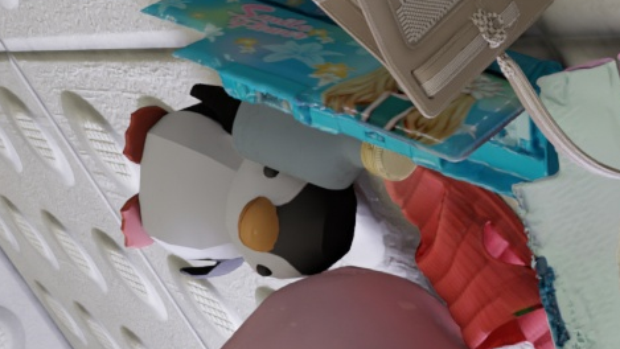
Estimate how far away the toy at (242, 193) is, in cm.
94.8
